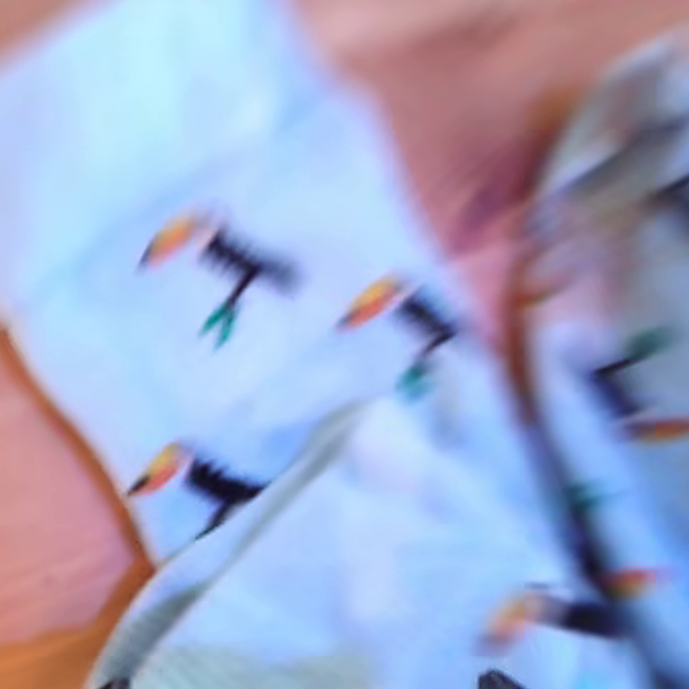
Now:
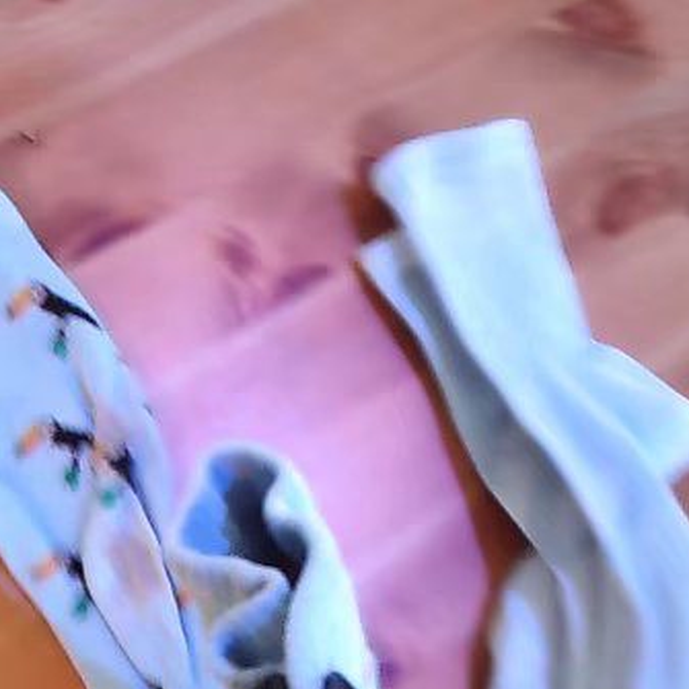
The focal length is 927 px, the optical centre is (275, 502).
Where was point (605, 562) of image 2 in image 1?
out of view
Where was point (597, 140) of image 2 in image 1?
out of view
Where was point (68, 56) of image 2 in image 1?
out of view
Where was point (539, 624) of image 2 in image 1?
out of view
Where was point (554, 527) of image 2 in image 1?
out of view
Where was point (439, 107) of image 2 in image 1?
out of view
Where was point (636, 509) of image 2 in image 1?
out of view
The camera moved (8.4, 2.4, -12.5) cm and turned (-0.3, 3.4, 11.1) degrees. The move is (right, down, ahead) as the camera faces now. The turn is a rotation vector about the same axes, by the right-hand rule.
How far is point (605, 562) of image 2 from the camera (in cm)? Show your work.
Match in image 1: out of view, so can't triangulate
Estimated depth ≈ 31.8 cm
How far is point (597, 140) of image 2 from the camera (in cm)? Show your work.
Match in image 1: out of view, so can't triangulate
Estimated depth ≈ 39.2 cm
